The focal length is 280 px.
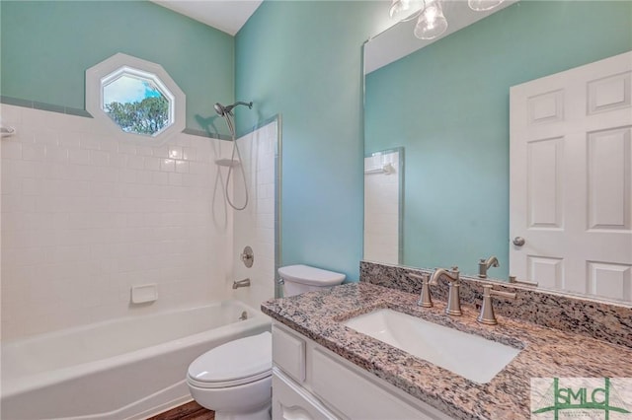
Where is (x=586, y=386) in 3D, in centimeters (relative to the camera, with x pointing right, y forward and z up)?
(50, 53, -33)

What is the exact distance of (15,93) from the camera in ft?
5.70

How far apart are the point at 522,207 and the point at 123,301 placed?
2.50m

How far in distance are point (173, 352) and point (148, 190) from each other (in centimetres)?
123

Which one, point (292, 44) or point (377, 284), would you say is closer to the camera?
point (377, 284)

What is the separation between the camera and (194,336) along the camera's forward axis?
1.72 m

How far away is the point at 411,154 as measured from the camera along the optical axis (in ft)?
4.02

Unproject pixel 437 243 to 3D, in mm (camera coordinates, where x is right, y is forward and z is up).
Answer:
(486, 1125, -132)

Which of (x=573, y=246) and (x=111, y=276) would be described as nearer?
(x=573, y=246)

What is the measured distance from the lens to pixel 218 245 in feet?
8.36

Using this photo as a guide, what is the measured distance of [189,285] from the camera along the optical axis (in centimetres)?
237

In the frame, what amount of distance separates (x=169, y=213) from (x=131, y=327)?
885mm

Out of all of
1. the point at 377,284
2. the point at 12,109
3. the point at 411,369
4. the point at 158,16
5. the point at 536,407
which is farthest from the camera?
the point at 158,16

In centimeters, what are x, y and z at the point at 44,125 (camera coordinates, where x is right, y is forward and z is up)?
(-175, 182, 54)

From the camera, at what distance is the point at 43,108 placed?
1813mm

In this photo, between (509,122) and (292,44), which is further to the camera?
(292,44)

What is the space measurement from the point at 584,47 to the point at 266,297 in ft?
6.84

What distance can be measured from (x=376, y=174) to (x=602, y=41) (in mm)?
804

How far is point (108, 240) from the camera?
80.2 inches

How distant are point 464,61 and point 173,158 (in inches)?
83.8

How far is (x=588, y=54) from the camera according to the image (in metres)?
0.78

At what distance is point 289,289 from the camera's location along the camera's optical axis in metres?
1.64

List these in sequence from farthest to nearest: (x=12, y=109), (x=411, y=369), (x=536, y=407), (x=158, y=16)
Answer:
(x=158, y=16)
(x=12, y=109)
(x=411, y=369)
(x=536, y=407)
